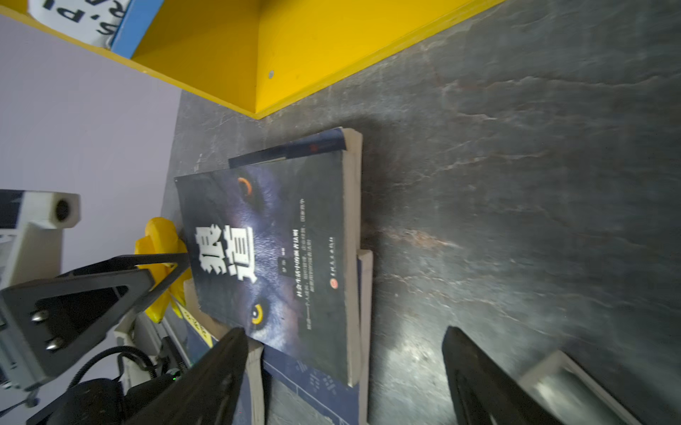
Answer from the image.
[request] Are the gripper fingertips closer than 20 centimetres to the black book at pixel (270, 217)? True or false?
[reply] True.
